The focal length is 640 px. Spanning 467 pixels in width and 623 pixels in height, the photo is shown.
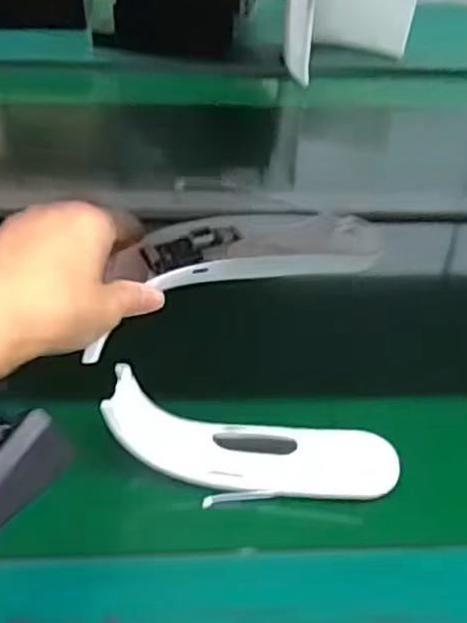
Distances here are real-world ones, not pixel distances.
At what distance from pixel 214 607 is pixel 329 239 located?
336 mm

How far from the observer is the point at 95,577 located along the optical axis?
0.52 metres

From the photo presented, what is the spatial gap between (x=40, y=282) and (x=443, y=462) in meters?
0.85

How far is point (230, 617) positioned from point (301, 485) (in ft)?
0.60

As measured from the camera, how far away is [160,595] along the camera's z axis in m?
0.53

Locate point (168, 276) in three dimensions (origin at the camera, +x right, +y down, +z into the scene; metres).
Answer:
(-0.035, -0.018, 0.346)

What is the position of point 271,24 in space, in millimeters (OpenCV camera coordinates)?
(59, -441, 1027)

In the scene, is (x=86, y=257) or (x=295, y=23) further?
(x=295, y=23)

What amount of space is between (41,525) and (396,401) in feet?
2.23

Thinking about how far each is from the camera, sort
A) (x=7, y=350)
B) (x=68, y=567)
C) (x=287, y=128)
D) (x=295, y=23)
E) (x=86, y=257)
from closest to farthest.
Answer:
(x=7, y=350) → (x=86, y=257) → (x=68, y=567) → (x=295, y=23) → (x=287, y=128)

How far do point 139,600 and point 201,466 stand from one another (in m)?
0.19

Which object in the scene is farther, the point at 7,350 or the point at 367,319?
the point at 367,319

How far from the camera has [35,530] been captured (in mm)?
495

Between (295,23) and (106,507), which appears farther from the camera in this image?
(295,23)

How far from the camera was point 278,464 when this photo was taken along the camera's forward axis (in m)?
0.43

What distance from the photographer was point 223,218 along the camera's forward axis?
396 mm

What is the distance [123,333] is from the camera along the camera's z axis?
22.30 inches

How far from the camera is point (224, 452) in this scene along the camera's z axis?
425 mm

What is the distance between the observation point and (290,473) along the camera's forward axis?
0.43 metres

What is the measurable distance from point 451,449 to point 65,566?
66.7 centimetres

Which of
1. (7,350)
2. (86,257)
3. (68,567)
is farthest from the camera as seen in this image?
(68,567)

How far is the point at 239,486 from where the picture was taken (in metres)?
0.42

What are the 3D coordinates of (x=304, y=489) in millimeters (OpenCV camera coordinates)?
(48, 121, 426)
